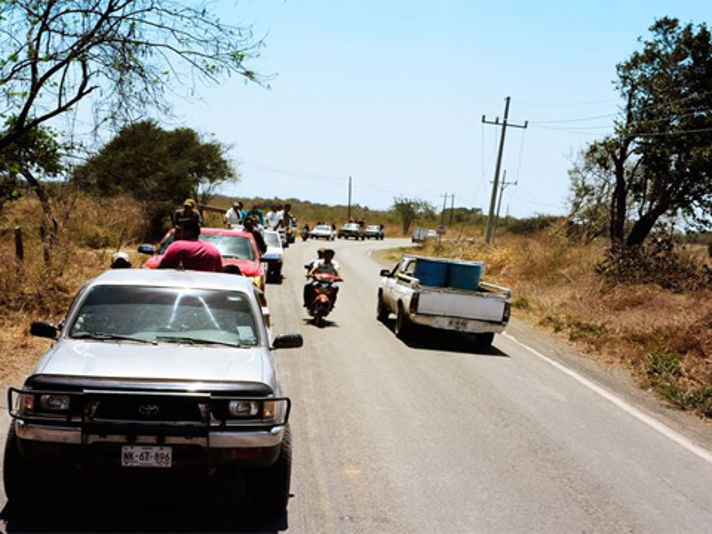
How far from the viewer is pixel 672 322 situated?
47.8 ft

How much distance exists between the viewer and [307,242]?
49527mm

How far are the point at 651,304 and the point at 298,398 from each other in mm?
11434

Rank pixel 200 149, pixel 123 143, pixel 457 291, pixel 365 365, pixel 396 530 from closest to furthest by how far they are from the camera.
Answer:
pixel 396 530 → pixel 365 365 → pixel 457 291 → pixel 123 143 → pixel 200 149

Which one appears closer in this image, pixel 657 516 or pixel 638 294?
pixel 657 516

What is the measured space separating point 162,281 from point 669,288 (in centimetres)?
1694

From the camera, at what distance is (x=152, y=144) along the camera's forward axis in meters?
35.2

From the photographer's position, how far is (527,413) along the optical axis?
885cm

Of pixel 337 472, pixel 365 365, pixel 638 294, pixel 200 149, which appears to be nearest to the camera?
pixel 337 472

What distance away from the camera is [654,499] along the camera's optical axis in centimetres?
620

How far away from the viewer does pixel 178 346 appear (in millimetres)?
5500

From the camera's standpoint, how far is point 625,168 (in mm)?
34817

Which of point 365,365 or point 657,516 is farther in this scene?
point 365,365

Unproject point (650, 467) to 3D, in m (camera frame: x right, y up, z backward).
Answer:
(2.64, -1.80, -7.11)

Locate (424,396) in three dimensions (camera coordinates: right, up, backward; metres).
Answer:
(0.81, -1.52, -9.25)

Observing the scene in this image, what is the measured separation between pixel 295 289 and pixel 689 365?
9.98m

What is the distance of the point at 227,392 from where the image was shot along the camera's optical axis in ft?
15.7

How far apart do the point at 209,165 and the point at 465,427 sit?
50591mm

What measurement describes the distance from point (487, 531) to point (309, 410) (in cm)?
320

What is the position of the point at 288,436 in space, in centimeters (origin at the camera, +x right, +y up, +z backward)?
(-45, -113, -523)

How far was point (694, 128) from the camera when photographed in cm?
2973

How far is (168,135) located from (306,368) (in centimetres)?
4324

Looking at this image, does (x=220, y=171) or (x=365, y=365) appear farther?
(x=220, y=171)
